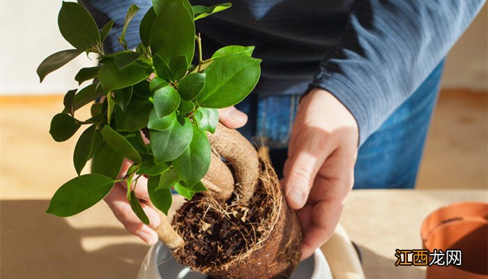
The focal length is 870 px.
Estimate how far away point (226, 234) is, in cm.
89.6
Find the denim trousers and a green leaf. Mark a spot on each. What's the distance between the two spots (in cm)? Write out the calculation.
Denim trousers: at (374, 154), depth ≈ 130.3 cm
Green leaf: at (79, 194), depth ≈ 75.3 cm
Offset across the image ≈ 33.9 cm
Depth offset = 130.3 - 75.3 = 55.0 cm
Distance = sqrt(offset across the image^2 + depth offset^2) = sqrt(33.9^2 + 55.0^2) = 64.6 cm
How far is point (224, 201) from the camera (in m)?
0.91
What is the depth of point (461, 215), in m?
1.05
